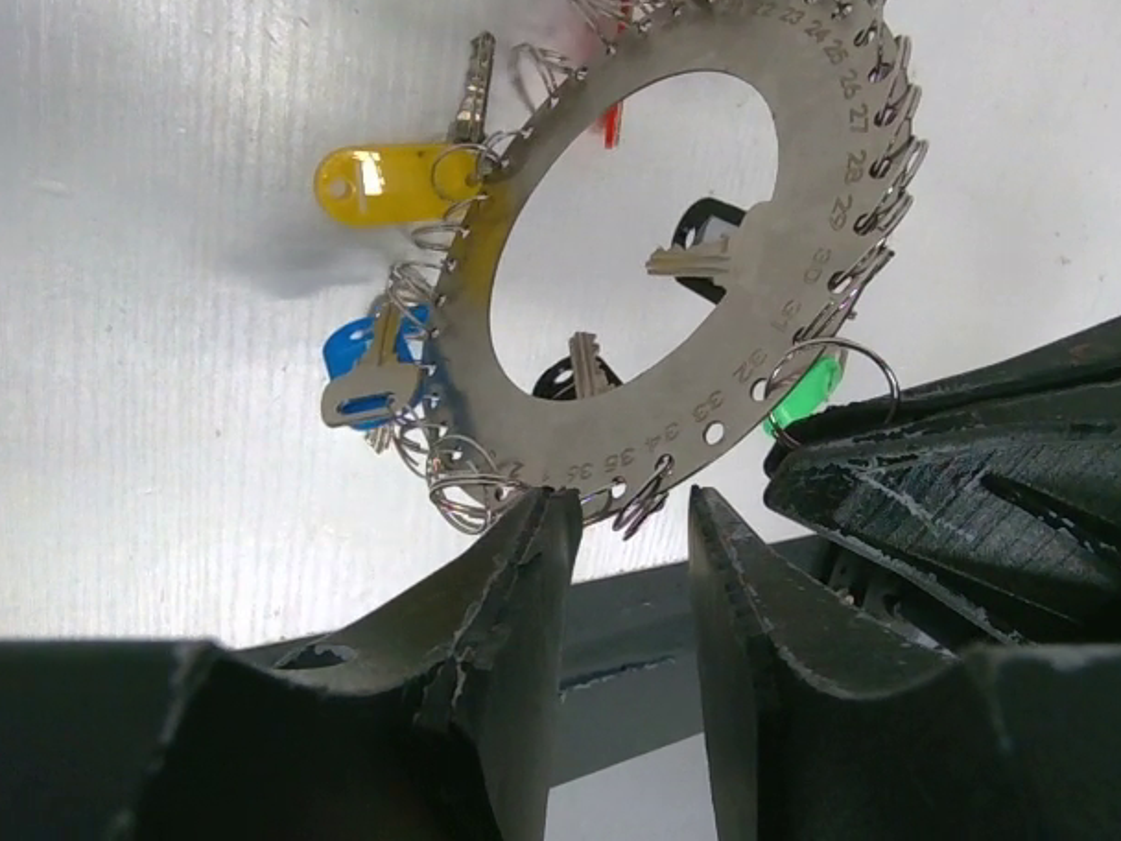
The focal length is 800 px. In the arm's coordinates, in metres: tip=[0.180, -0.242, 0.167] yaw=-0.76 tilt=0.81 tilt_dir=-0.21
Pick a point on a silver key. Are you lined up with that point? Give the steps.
Silver key: pixel (382, 379)
Spot straight below the gripper: (602, 486)
Error right in the image ≈ -0.010 m
Error up in the image ≈ 0.000 m
Image right, in the arm's axes = (cos(yaw), sin(yaw)) = (cos(-0.76), sin(-0.76)) = (0.725, -0.689)
Image up, in the arm's axes = (-sin(yaw), cos(yaw)) = (0.689, 0.725)
Move = error right × image right + error up × image up = -0.010 × (0.725, -0.689) + 0.000 × (0.689, 0.725) = (-0.007, 0.007) m
Target = tip + move = (0.180, -0.242) + (-0.007, 0.007) = (0.173, -0.235) m
Length of the move = √((-0.007)² + 0.007²) = 0.010 m
Lined up (within 0.02 m)? 0.010 < 0.02, so yes
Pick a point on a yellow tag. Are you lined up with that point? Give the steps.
Yellow tag: pixel (382, 185)
Spot straight below the gripper: (602, 486)
Error right in the image ≈ 0.020 m, ignoring height (the point only appears left of the landing spot because of the viewpoint)
Error up in the image ≈ 0.034 m
Image right, in the arm's axes = (cos(yaw), sin(yaw)) = (cos(-0.76), sin(-0.76)) = (0.725, -0.689)
Image up, in the arm's axes = (-sin(yaw), cos(yaw)) = (0.689, 0.725)
Move = error right × image right + error up × image up = 0.020 × (0.725, -0.689) + 0.034 × (0.689, 0.725) = (0.038, 0.011) m
Target = tip + move = (0.180, -0.242) + (0.038, 0.011) = (0.218, -0.231) m
Length of the move = √(0.038² + 0.011²) = 0.040 m
Lined up (within 0.02 m)? 0.040 ≥ 0.02, so no
